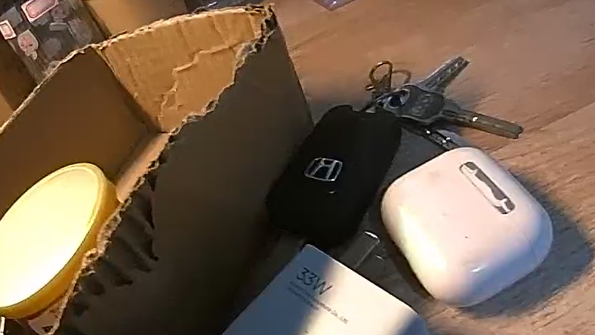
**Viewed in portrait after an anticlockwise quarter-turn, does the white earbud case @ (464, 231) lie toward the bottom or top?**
top

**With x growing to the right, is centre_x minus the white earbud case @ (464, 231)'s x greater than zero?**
no

